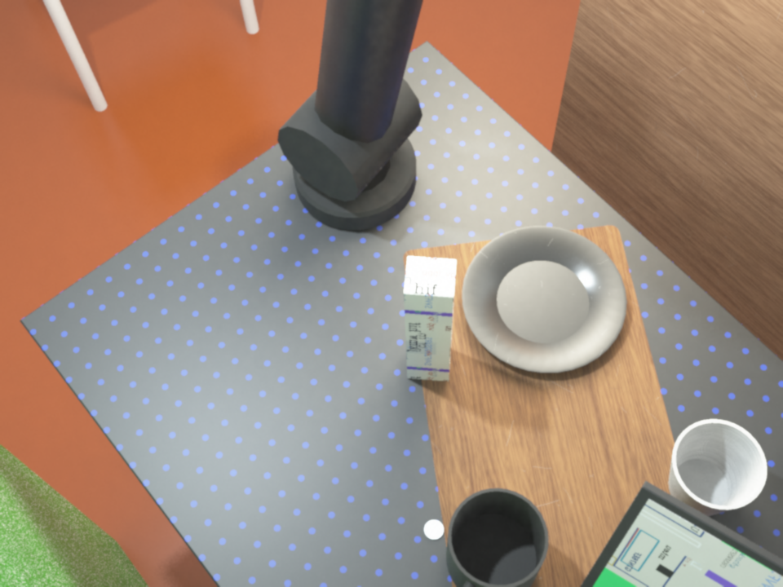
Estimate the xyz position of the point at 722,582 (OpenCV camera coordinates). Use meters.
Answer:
(0.264, 0.231, 0.814)

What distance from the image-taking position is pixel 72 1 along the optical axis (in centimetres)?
235.3

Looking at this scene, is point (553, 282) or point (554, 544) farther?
point (553, 282)

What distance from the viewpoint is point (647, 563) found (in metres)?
0.851

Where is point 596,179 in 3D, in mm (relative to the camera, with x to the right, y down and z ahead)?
(361, -200, 1797)

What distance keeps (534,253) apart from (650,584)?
400 millimetres

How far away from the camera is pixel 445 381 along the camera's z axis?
42.33 inches

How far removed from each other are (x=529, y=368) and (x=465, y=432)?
0.095 m

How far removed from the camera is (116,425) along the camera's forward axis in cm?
106.6

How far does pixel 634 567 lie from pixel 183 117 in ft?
5.269

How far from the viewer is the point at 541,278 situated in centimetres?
112.2

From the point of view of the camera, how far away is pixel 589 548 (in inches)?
39.16

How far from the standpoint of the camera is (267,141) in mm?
2164

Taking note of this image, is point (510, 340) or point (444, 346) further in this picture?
point (510, 340)

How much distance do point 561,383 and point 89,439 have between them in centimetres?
110.7

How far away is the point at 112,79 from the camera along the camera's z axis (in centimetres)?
224.9

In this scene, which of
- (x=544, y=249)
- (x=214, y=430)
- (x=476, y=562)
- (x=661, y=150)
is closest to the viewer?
(x=476, y=562)
